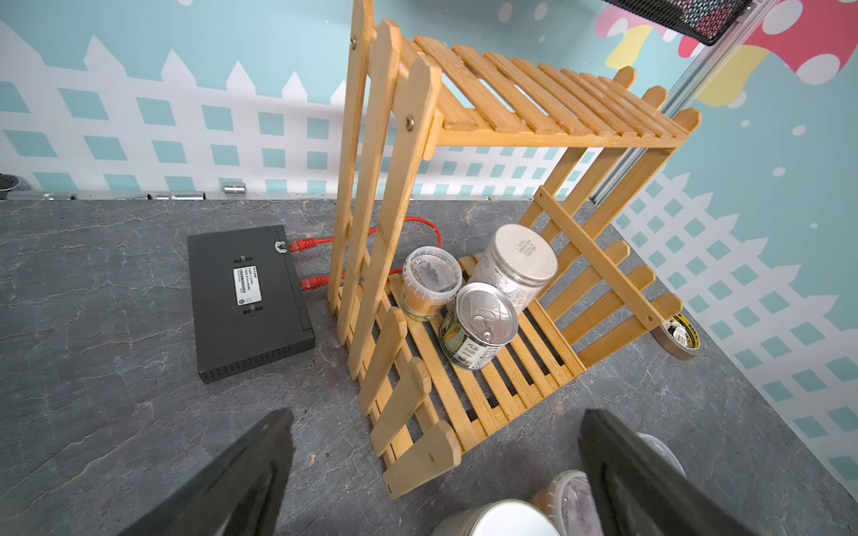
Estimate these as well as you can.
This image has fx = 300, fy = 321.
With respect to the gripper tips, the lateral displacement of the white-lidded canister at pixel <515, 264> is 9 centimetres right.
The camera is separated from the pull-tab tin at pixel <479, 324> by 32 centimetres.
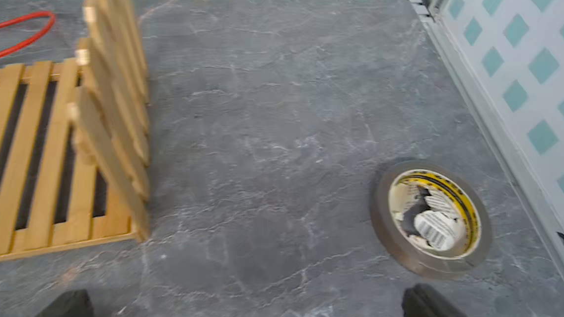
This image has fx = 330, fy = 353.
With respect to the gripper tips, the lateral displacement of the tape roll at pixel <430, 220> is 17 centimetres right.
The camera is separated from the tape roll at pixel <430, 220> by 30 centimetres.
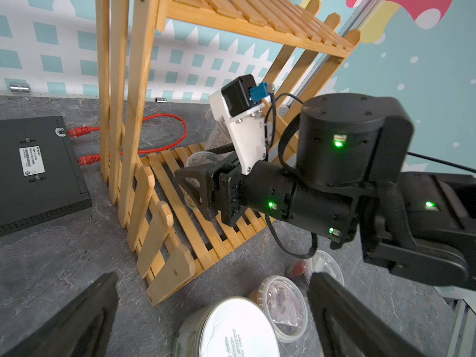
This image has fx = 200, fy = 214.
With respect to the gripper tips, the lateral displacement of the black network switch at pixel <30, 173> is 24 centimetres left.
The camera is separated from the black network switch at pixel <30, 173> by 26 centimetres.
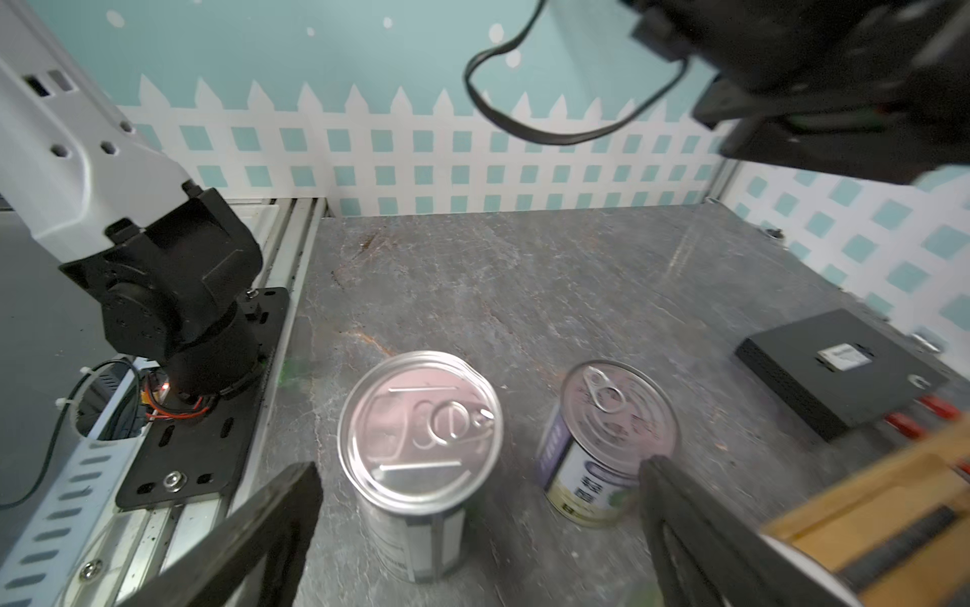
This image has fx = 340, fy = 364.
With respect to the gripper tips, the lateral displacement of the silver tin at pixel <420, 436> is 3 centimetres left.
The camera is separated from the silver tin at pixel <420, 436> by 16 centimetres.
